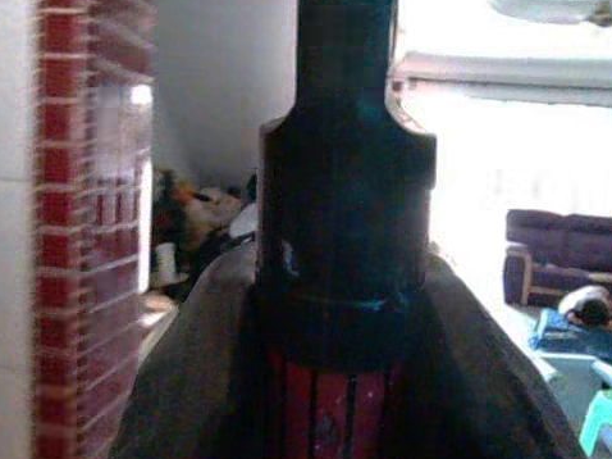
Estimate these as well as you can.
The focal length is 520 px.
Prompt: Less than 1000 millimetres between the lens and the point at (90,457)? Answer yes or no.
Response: yes

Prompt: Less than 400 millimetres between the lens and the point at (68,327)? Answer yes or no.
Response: no

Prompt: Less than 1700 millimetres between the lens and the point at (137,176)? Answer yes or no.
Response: yes

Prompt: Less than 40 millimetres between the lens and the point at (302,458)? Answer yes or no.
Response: no

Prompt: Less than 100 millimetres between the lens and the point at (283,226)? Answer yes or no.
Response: yes

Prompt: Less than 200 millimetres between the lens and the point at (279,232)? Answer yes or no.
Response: yes

